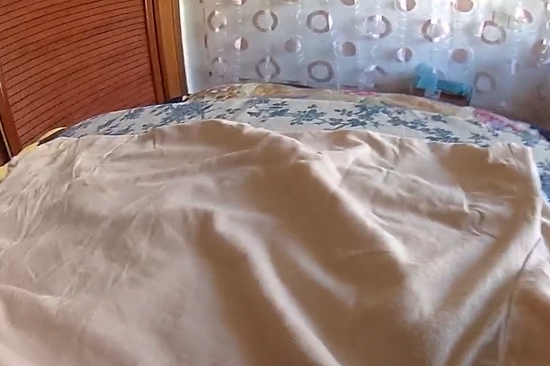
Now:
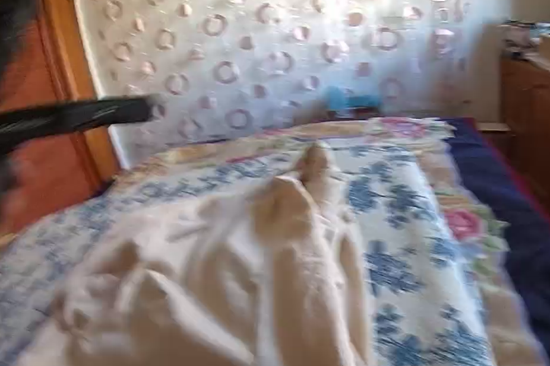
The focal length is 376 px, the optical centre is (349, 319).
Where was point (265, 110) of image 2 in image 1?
[349, 68]
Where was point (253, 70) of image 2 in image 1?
[348, 27]
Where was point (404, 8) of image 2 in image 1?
[515, 8]
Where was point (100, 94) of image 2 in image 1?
[182, 12]
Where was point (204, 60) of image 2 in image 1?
[299, 3]
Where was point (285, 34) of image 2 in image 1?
[389, 0]
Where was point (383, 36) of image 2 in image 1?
[488, 29]
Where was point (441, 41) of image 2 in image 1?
[544, 51]
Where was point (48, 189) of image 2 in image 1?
[107, 88]
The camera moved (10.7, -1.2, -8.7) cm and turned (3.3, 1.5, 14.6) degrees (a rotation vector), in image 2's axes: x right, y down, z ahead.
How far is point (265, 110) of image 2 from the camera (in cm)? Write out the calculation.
Match in image 1: (349, 68)
Lens distortion: too large to triangulate
Estimated depth ≈ 187.3 cm
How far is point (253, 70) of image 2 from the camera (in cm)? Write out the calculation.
Match in image 1: (348, 27)
Lens distortion: too large to triangulate
Estimated depth ≈ 169.9 cm
